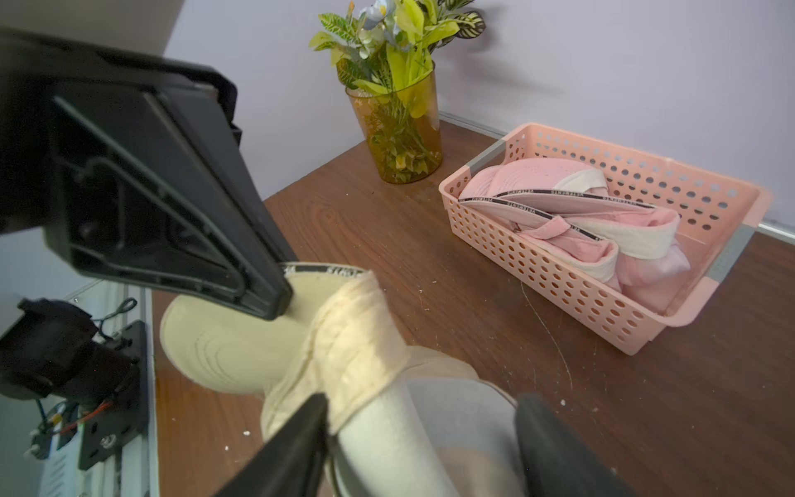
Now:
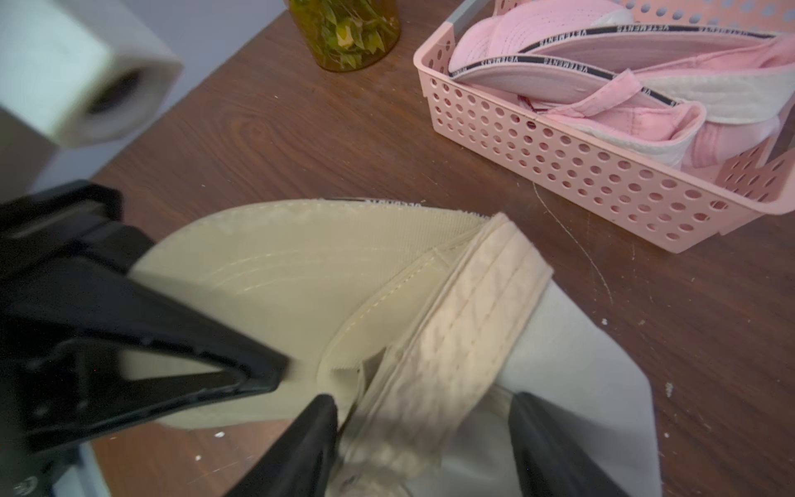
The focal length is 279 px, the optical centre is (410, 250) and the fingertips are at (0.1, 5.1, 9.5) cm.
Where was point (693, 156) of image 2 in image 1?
[630, 278]
